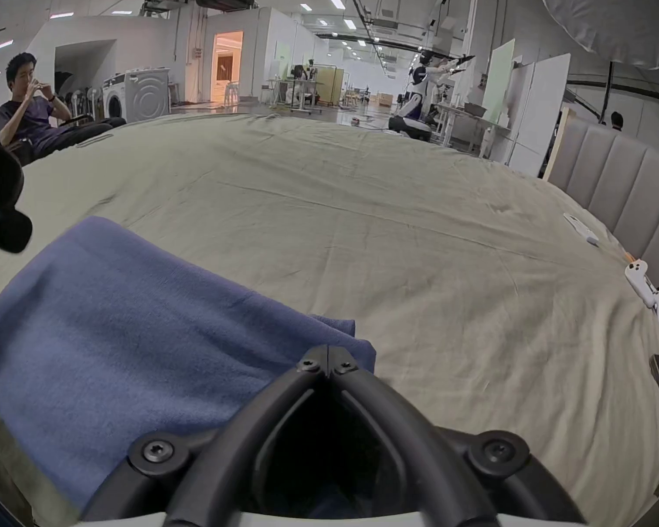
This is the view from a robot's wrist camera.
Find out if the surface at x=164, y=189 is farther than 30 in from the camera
No.
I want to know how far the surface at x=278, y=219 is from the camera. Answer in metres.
0.252 m.
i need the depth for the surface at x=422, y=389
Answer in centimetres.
13.1 cm.
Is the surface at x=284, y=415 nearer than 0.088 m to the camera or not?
Yes.
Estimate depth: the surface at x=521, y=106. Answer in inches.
87.7 in.
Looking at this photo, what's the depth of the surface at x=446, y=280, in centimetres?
21.1 cm.
